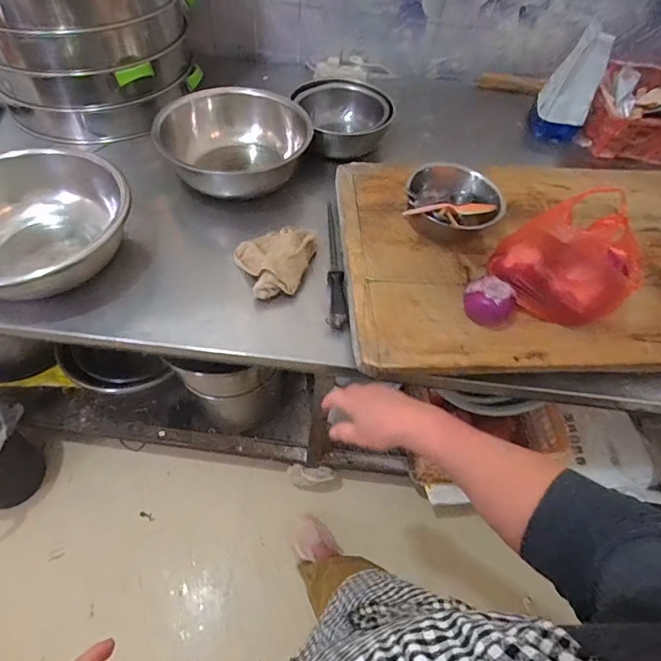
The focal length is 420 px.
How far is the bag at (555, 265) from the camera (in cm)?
72.8
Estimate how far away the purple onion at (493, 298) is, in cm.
74.7
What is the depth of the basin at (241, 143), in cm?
106.0
